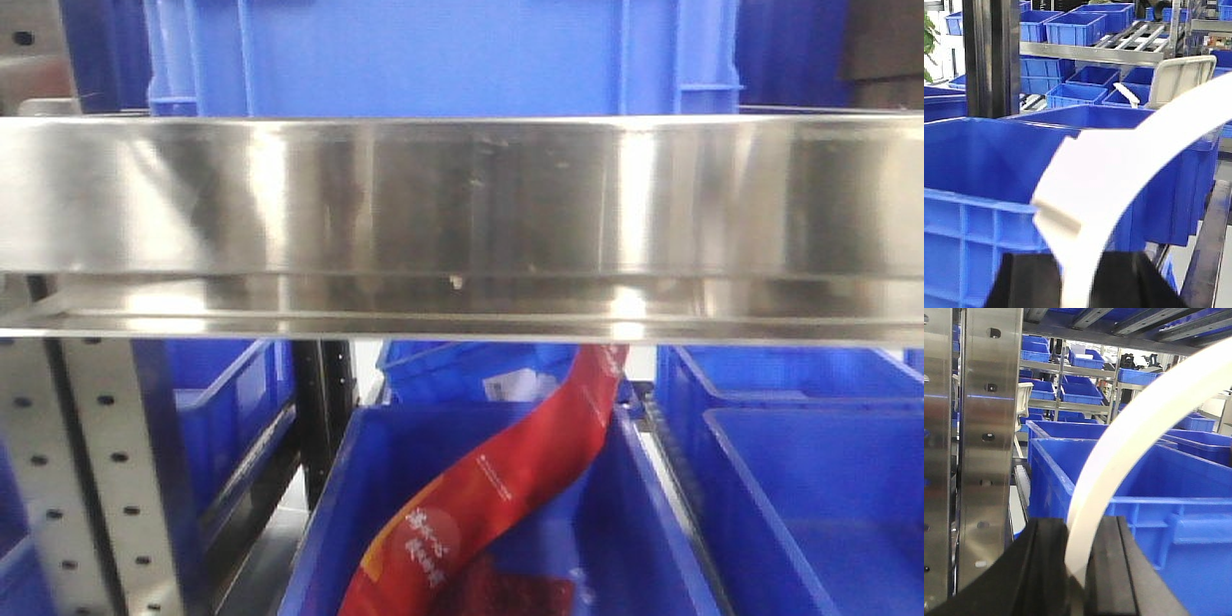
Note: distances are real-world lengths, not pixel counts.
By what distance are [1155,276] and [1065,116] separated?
0.91 meters

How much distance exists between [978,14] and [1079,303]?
2.997ft

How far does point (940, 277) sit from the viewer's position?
0.36 meters

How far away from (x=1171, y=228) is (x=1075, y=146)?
602mm

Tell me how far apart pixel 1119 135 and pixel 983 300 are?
28.4 cm

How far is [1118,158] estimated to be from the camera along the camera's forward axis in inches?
3.98

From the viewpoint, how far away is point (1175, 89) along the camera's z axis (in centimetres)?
234.5

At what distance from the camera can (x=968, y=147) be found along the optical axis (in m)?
0.78

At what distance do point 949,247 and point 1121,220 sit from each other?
25.2 centimetres

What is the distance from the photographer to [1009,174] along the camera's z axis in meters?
0.80

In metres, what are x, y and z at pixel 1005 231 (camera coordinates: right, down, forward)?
(-0.048, 0.051, 0.326)

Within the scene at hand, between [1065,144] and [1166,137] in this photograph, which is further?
[1065,144]

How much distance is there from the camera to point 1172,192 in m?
0.68

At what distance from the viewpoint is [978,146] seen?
0.80 meters

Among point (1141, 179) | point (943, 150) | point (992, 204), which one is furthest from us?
point (943, 150)

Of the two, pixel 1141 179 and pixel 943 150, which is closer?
pixel 1141 179

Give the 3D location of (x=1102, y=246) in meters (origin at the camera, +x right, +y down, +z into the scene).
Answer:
(0.005, 0.019, 0.098)

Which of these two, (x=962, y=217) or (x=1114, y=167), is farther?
(x=962, y=217)

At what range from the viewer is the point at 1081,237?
9.8cm

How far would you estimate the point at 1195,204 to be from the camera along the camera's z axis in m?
0.70

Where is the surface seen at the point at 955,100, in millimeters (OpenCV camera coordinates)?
(-262, -113, 1050)

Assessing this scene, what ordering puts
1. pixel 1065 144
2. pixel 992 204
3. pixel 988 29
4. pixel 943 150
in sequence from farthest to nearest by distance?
pixel 988 29
pixel 943 150
pixel 992 204
pixel 1065 144

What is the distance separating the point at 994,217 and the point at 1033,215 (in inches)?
1.02
